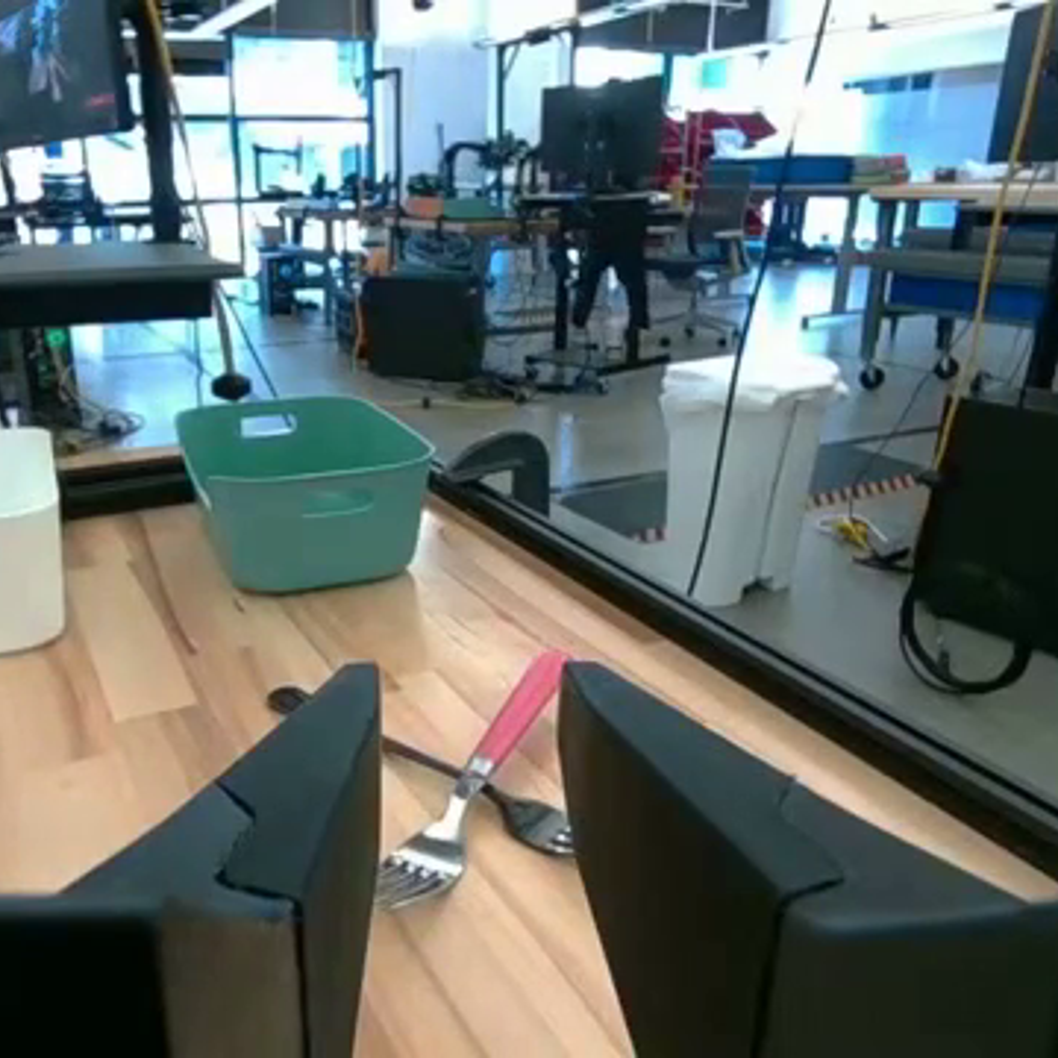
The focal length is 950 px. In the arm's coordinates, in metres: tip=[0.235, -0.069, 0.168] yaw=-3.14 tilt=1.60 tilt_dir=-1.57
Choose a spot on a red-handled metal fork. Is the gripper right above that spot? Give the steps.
Red-handled metal fork: at (468, 780)
Where the gripper would land: below the image
Gap right in the image ≈ 0.020 m
Gap up in the image ≈ 0.242 m
Image right, in the arm's axes = (cos(yaw), sin(yaw)) = (cos(-3.14), sin(-3.14)) = (-1.000, -0.002)
Image up, in the arm's axes = (-sin(yaw), cos(yaw)) = (0.002, -1.000)
Move = gap right × image right + gap up × image up = 0.020 × (-1.000, -0.002) + 0.242 × (0.002, -1.000) = (-0.020, -0.242) m
Target = tip + move = (0.235, -0.069) + (-0.020, -0.242) = (0.215, -0.311) m
Distance to move = √((-0.020)² + (-0.242)²) = 0.243 m
Lined up (within 0.02 m)? 0.243 ≥ 0.02, so no
